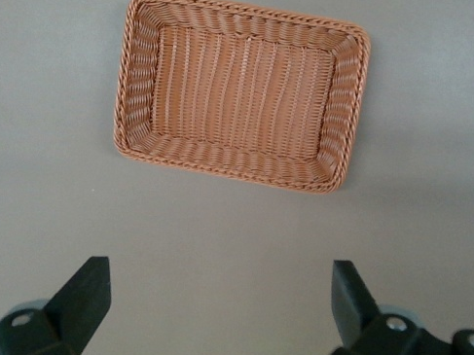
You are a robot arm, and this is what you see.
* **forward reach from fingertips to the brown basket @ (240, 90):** 437 millimetres
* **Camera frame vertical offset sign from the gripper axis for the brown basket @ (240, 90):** up
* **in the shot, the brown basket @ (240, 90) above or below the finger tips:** above
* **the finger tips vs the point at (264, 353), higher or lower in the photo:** higher
